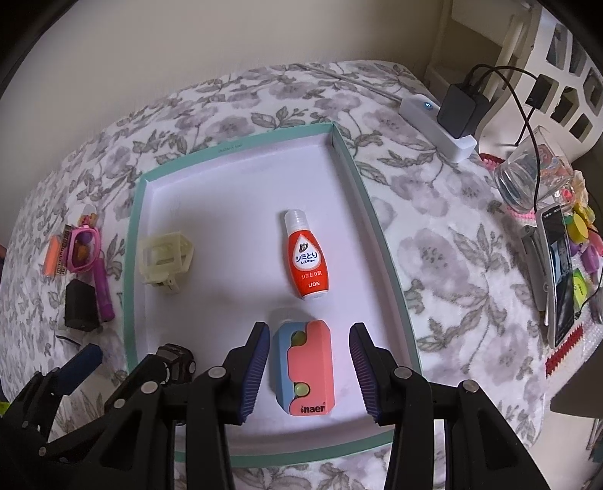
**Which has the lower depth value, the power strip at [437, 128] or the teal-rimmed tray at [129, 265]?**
The teal-rimmed tray.

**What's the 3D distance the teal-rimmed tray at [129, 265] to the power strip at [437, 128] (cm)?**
37.9 centimeters.

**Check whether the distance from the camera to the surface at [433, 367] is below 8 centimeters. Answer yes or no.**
No.

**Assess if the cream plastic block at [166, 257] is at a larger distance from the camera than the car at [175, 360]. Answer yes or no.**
Yes.

